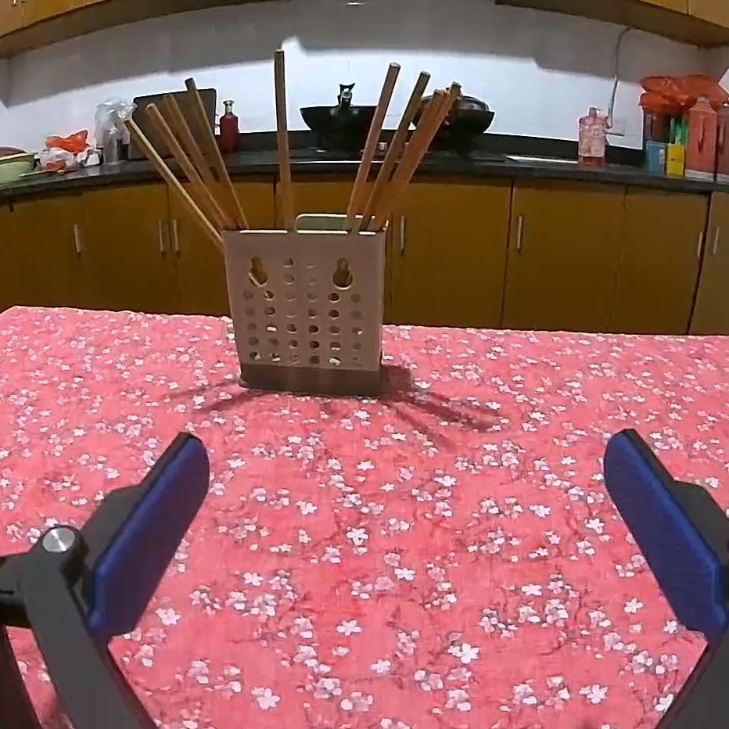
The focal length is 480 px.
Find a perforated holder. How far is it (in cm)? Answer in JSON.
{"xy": [303, 290], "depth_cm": 37.9}
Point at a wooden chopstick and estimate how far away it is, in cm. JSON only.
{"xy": [381, 177], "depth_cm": 34.0}
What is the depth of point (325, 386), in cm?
41.1
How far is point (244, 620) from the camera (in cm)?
19.0
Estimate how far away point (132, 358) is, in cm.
44.2
